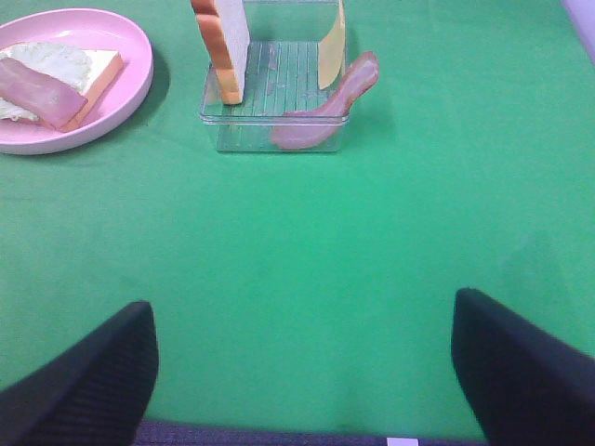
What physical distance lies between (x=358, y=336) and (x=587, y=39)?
1.480ft

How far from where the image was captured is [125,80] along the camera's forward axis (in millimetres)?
488

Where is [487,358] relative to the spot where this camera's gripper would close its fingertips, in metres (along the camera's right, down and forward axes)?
(0.041, 0.002, -0.019)

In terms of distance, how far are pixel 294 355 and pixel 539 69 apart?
0.396 metres

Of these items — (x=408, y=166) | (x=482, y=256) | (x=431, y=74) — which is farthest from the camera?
(x=431, y=74)

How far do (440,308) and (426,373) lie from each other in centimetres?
4.9

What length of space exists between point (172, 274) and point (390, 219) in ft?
0.596

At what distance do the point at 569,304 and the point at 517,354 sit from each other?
11.75 inches

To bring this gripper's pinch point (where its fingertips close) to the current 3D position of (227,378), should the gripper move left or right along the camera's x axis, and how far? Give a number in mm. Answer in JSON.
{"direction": "left", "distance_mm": 48}

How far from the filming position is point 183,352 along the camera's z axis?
0.327 m

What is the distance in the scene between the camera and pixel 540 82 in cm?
48.3

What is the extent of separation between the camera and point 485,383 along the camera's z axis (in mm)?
103

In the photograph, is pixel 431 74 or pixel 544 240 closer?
pixel 544 240

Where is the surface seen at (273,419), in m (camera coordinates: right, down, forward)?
(-0.015, 0.137, 0.301)

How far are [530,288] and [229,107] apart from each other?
1.032ft

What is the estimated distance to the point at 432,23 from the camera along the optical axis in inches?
21.43

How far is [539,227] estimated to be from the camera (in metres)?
0.380

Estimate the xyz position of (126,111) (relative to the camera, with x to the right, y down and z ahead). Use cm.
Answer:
(-16.1, -9.0, 44.2)

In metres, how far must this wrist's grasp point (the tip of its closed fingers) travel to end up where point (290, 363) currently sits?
0.214

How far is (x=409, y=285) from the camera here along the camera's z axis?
0.352 metres

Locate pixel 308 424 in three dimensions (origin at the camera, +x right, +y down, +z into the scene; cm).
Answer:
(0.7, 13.9, 29.9)

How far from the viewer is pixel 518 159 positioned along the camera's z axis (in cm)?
42.2

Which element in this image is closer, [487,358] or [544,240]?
[487,358]

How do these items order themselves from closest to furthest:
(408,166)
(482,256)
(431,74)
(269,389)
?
1. (269,389)
2. (482,256)
3. (408,166)
4. (431,74)

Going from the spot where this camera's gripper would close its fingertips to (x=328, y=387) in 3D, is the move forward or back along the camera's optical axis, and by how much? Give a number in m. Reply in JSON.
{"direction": "forward", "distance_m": 0.191}

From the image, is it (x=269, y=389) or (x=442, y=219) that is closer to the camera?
(x=269, y=389)

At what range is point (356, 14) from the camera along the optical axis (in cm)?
56.0
